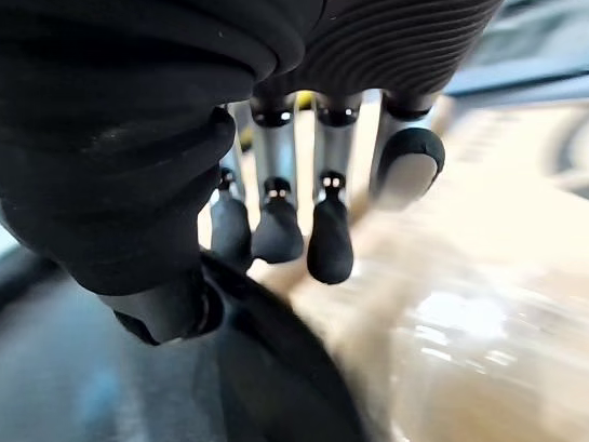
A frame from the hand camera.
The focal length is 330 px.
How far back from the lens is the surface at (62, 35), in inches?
1.6 inches

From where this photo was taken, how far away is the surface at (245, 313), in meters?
0.097 meters

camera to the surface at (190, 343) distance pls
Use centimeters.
10.3 centimeters

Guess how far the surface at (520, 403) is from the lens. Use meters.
0.099 meters

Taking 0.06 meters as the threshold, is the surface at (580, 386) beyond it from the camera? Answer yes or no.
Yes

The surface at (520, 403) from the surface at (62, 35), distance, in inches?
5.4 inches

